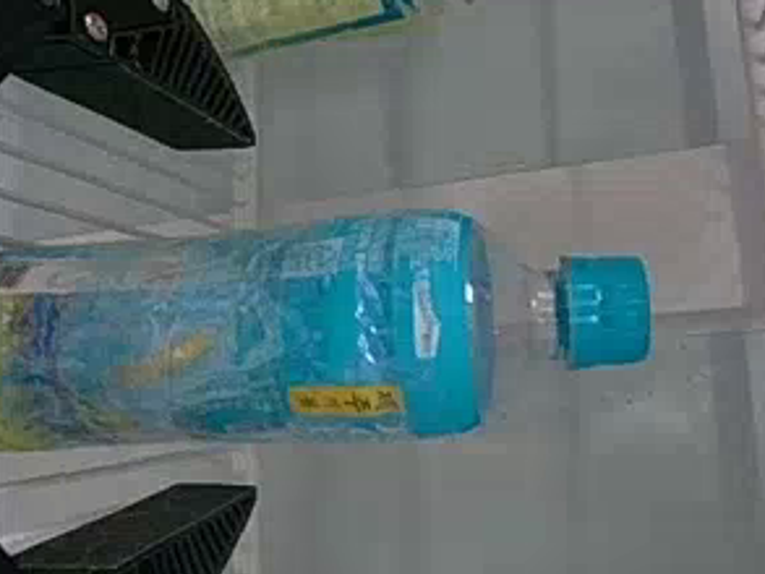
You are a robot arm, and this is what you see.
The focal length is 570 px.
The real-world width of the cap at pixel (x=609, y=314) is close to 24 millimetres.
